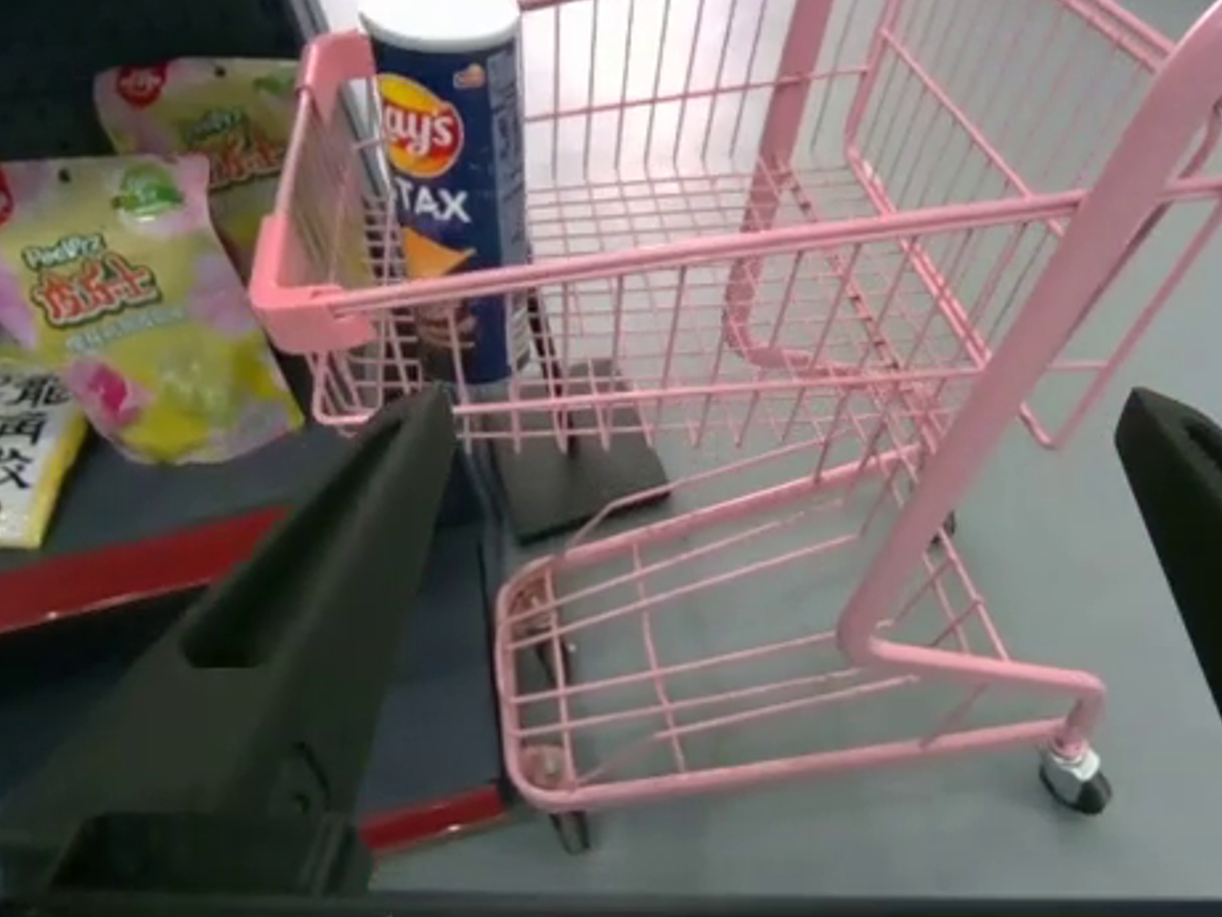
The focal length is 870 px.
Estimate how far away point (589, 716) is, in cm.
93.2
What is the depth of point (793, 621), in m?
1.086
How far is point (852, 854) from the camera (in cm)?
92.9
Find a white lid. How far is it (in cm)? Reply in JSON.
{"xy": [428, 17], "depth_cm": 37.6}
